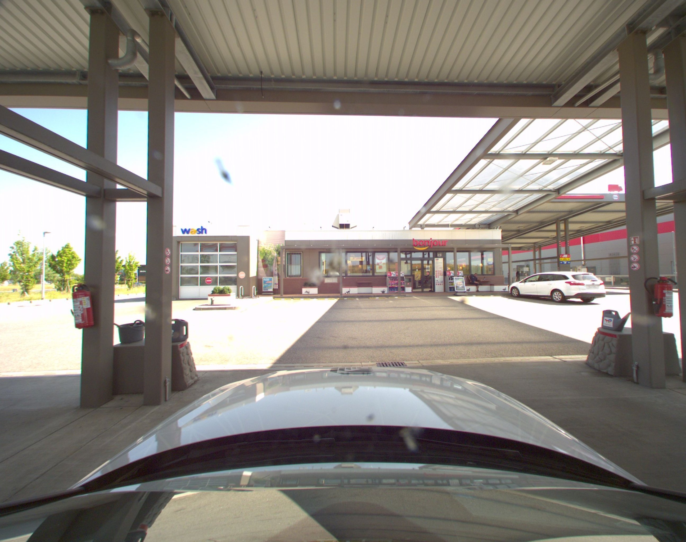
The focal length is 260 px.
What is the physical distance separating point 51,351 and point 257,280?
12033 millimetres

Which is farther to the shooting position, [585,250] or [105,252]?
[585,250]

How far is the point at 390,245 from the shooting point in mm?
16264

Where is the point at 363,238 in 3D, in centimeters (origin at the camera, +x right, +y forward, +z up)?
(109, 1785, 214)

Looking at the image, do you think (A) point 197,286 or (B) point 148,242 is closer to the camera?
(B) point 148,242

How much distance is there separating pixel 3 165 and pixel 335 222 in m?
18.5

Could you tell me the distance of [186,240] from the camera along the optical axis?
51.1 ft

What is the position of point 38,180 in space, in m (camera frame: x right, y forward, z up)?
(-3.06, 2.53, 0.87)

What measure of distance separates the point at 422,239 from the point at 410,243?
925 mm

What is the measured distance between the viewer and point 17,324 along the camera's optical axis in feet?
27.5

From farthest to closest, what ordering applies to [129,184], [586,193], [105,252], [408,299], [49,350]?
[586,193] → [408,299] → [49,350] → [105,252] → [129,184]

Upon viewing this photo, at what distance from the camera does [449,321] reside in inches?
312

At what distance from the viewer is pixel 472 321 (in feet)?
26.3

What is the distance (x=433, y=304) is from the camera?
12.2 metres

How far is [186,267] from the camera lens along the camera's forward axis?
1767 centimetres

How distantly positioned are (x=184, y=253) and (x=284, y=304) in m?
8.02

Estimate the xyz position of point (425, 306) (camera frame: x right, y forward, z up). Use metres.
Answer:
(3.45, 11.38, -1.62)

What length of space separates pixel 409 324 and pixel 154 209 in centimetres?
655

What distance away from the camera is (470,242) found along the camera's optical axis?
18.2 m

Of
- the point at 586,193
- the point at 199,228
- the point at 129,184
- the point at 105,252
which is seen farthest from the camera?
the point at 586,193

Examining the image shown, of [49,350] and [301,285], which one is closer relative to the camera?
[49,350]

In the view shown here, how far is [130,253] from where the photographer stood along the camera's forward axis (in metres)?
34.4

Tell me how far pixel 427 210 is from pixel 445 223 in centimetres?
470
